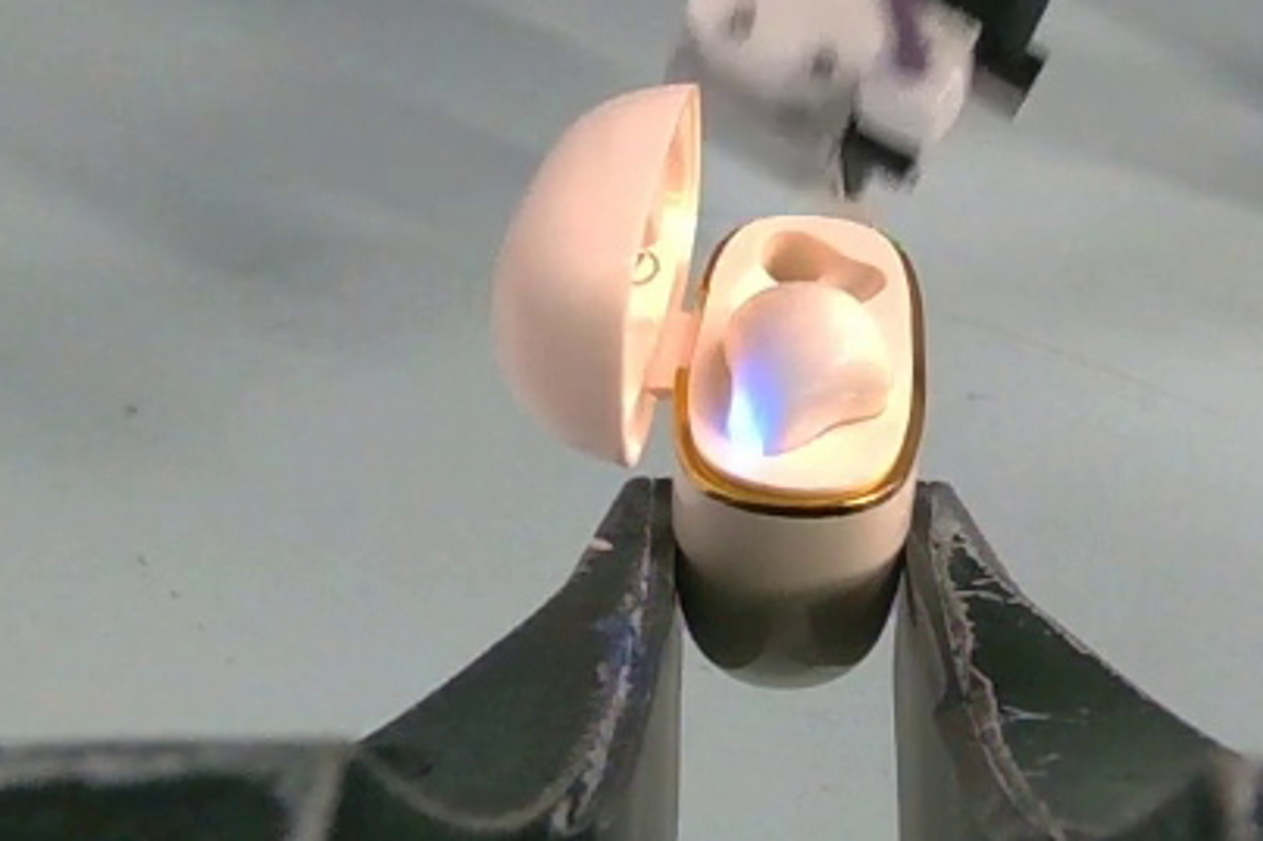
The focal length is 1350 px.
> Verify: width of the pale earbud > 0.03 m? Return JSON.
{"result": false}
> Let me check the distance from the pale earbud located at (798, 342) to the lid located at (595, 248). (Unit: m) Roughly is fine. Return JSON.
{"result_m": 0.02}
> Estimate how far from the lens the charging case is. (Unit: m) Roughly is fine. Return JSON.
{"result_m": 0.11}
